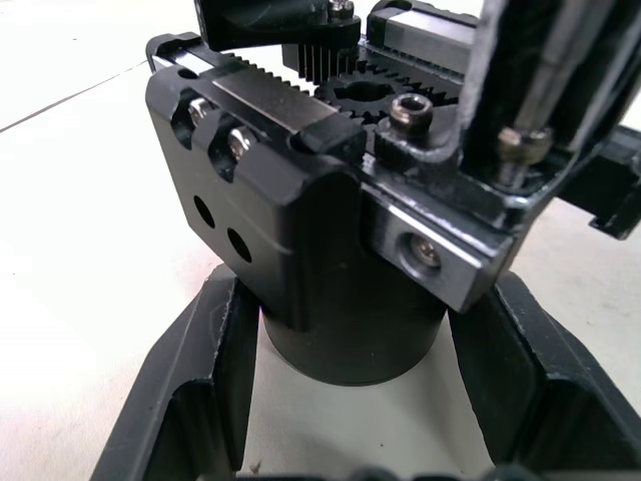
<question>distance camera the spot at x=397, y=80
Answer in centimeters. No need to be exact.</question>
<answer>About 7 cm</answer>
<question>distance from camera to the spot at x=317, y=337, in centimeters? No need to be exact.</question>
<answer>About 7 cm</answer>
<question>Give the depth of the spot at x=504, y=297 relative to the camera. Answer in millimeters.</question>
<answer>About 68 mm</answer>
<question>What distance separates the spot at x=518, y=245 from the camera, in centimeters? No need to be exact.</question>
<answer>About 5 cm</answer>
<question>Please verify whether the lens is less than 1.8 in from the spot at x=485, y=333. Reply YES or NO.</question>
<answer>NO</answer>
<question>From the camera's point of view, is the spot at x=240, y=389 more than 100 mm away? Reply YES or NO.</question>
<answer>NO</answer>
